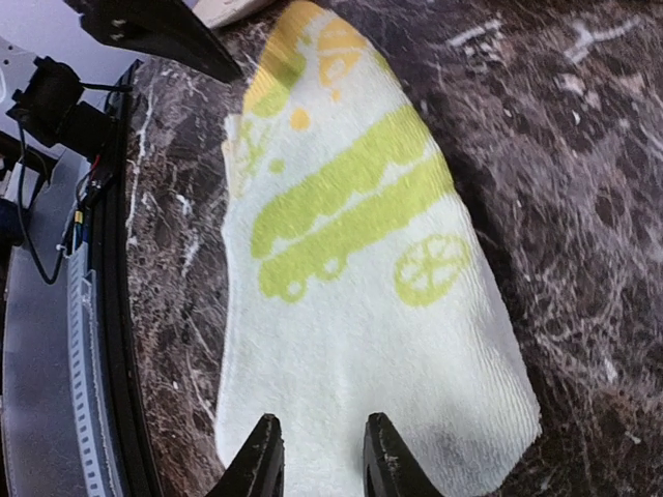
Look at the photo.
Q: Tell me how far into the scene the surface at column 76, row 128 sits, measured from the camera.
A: about 34.5 cm
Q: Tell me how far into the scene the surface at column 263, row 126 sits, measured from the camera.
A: about 19.4 cm
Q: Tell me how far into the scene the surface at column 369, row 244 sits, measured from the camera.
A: about 14.9 cm
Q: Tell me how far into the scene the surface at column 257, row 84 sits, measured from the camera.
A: about 20.2 cm
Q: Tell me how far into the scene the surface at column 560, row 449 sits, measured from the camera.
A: about 9.8 cm
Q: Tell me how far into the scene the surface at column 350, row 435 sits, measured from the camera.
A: about 12.1 cm
